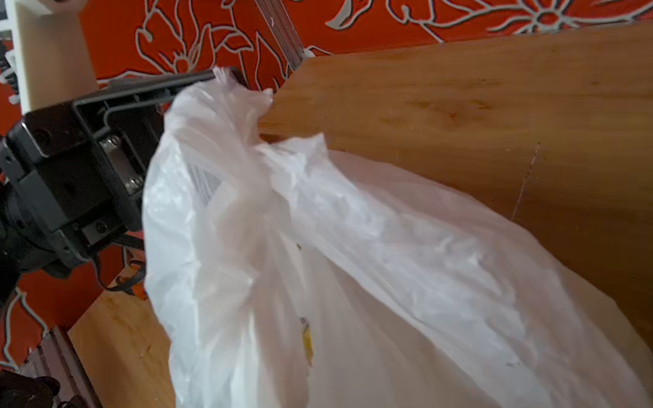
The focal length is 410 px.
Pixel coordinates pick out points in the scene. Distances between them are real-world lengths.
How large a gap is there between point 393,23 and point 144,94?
0.642m

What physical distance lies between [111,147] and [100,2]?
0.623 meters

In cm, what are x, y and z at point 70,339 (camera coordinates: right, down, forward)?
(-43.8, 21.5, 63.2)

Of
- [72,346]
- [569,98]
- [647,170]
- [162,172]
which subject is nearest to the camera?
[162,172]

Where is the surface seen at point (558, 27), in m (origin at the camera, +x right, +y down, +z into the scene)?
(0.306, -0.222, 0.616)

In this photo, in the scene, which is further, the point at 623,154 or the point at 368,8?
the point at 368,8

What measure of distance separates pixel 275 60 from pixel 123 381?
692mm

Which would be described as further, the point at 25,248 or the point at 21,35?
the point at 25,248

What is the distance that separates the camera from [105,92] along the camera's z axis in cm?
18.8

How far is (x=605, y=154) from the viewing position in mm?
438

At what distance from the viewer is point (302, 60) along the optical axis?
0.956 meters

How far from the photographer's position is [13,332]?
2.077ft

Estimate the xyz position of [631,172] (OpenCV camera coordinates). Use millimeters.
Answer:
(266, -25, 413)

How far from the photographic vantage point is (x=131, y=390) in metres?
0.493

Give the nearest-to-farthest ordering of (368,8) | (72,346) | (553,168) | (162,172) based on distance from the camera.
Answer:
(162,172)
(553,168)
(72,346)
(368,8)

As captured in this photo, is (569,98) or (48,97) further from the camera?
(569,98)

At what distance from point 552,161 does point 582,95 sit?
9.4cm

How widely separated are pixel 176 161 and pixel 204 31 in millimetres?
784

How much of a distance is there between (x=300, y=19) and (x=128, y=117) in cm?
75.9

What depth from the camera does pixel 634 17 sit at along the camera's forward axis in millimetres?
561

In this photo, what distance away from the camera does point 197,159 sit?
0.111 metres

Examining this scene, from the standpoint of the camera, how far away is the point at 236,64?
863 mm

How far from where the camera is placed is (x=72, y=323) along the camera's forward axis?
2.298 feet
